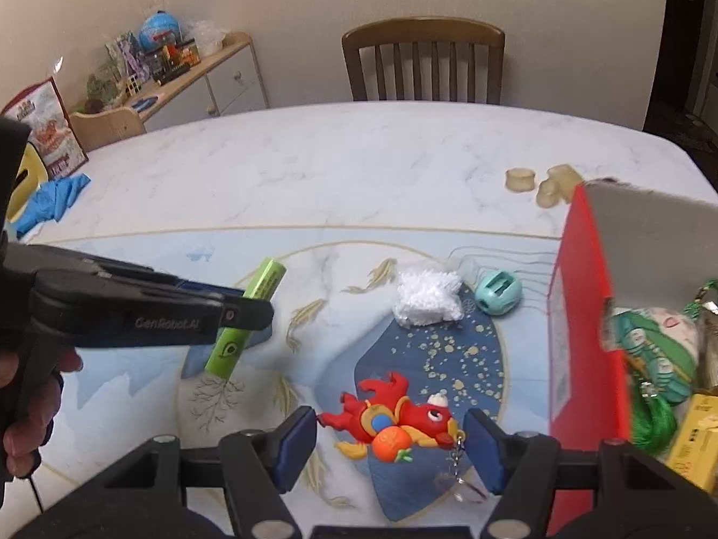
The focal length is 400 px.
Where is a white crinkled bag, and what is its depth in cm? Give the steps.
Pixel: (428, 297)
Opposite edges: (395, 295), (458, 290)
Size in pixels = sqrt((458 - 395)^2 + (295 - 290)^2) = 63 px
Physical size: about 4.6 cm
Distance = focal length * physical size / size in pixels = 400 * 4.6 / 63 = 29.2 cm
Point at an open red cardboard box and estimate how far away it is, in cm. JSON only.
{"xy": [584, 332], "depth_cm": 18.7}
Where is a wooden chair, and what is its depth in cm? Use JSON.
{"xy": [423, 34], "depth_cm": 89.0}
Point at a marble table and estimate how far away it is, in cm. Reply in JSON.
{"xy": [293, 170], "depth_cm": 44.4}
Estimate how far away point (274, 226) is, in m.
0.38
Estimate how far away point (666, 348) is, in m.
0.21
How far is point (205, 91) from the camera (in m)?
0.83
